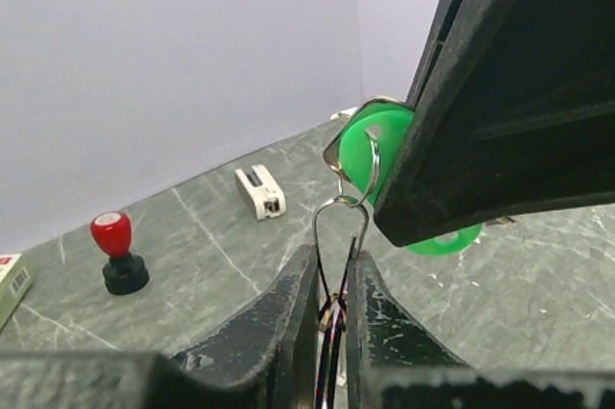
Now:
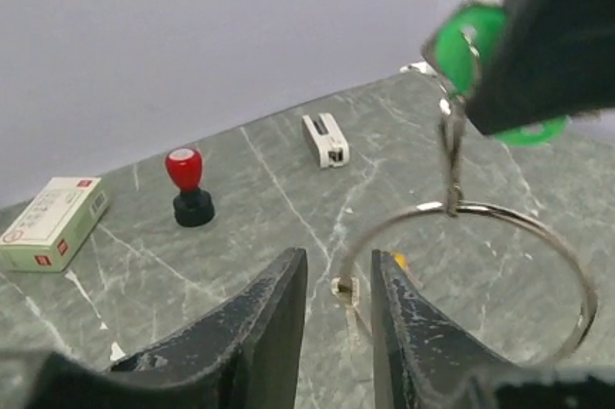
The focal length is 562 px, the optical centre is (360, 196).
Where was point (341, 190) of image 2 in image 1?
[280, 240]
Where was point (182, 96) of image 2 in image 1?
[107, 162]
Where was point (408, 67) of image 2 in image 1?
[338, 115]
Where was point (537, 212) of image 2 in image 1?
[479, 240]
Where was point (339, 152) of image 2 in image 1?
[275, 202]
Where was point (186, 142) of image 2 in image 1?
[115, 208]
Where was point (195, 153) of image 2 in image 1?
[122, 216]
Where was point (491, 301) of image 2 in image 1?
[442, 332]
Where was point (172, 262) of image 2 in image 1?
[105, 334]
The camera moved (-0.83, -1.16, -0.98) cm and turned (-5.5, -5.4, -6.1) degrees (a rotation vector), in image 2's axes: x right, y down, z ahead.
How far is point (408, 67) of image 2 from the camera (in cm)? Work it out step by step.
Match in image 1: (338, 115)
Lens distortion: small
Corrected for the turn = (338, 115) rotated by (5.5, 5.4, 6.1) degrees = (403, 60)
Shift in y = 60 - 67 = -7 px, too small to triangulate
Depth by eye ~ 94.3 cm
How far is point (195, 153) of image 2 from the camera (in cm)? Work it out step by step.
Match in image 1: (122, 216)
Lens distortion: small
Corrected for the turn = (122, 216) rotated by (5.5, 5.4, 6.1) degrees = (184, 140)
Shift in y = 140 - 153 = -13 px
Pixels from centre = 140 - 196 = -56 px
Depth = (focal length * move down - pixels from centre * move ahead) / shift = (562 * (-1.16) - (-56) * (-0.98)) / (-13) = (-651.92 - 54.88) / (-13) = -706.8 / (-13) = 54.4 cm
